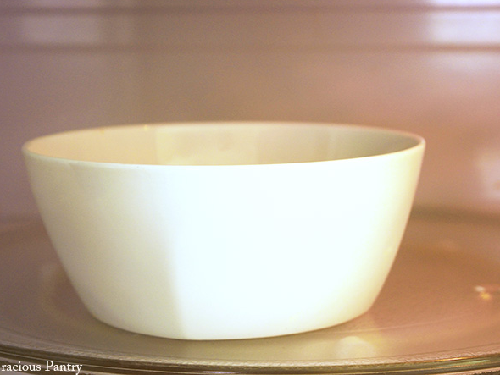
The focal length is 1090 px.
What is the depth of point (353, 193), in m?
0.423
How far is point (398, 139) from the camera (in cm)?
51.2
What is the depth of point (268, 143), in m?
0.585
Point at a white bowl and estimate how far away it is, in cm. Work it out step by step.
Position in the image: (226, 221)
Opposite edges: (43, 221), (406, 221)
Span in the image = 406 − 43 = 363 px
True span ≈ 14.3 cm
Depth = focal length × true span ÷ span in the image = 1090 × 14.3 ÷ 363 = 42.9 cm
